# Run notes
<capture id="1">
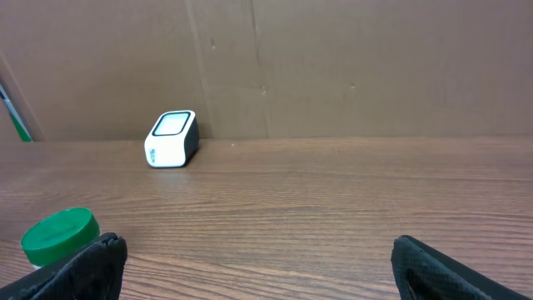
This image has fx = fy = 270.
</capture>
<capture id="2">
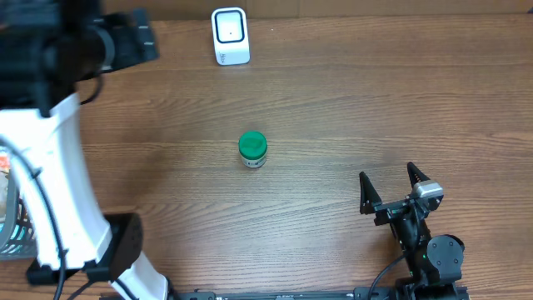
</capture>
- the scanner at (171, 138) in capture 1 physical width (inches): 4.6
